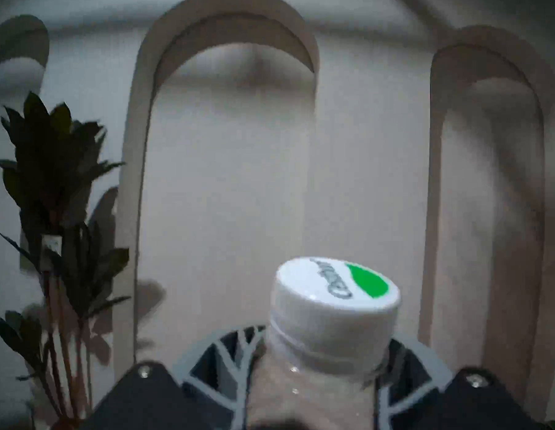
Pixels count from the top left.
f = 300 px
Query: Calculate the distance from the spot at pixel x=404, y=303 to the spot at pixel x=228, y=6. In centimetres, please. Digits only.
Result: 162.0
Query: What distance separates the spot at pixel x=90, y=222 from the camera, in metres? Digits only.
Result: 1.249
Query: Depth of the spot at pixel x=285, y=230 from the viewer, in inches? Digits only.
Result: 55.6
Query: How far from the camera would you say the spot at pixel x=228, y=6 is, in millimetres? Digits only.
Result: 1428
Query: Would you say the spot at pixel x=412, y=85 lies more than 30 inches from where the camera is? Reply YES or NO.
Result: YES.
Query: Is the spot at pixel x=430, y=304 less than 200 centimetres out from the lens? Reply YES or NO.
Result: YES.
